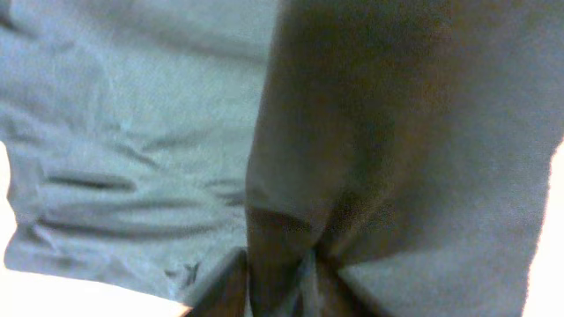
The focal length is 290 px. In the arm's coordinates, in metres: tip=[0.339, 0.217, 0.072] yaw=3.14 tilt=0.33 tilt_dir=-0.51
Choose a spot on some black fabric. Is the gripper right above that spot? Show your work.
Black fabric: pixel (381, 214)
Going straight down, the gripper lands at: (316, 188)
Offset right in the picture ~ 0.035 m
Offset up in the picture ~ -0.010 m
Picture right, in the arm's axes = (cos(yaw), sin(yaw)) = (cos(3.14), sin(3.14)) = (-1.000, 0.002)
Picture up, in the arm's axes = (-sin(yaw), cos(yaw)) = (-0.002, -1.000)
Move = offset right * picture right + offset up * picture up = 0.035 * (-1.000, 0.002) + (-0.010) * (-0.002, -1.000) = (-0.035, 0.010) m
Goal = tip + move = (0.339, 0.217) + (-0.035, 0.010) = (0.304, 0.227) m
Distance to move = sqrt((-0.035)**2 + 0.010**2) = 0.036 m
Lined up (within 0.02 m)? 0.036 >= 0.02, so no
